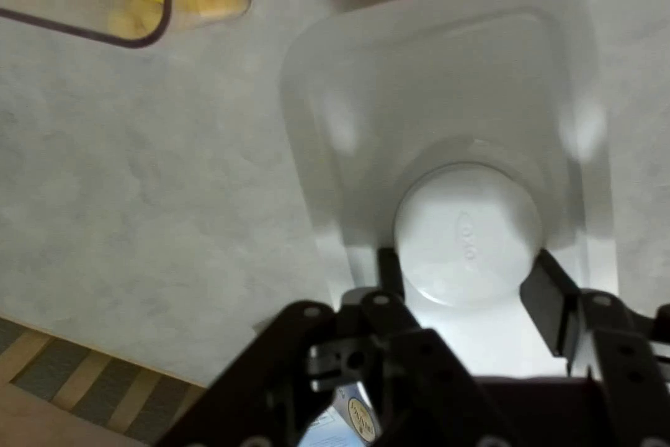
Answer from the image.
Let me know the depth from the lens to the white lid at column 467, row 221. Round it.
0.16 metres
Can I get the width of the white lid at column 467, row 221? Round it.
0.05 metres
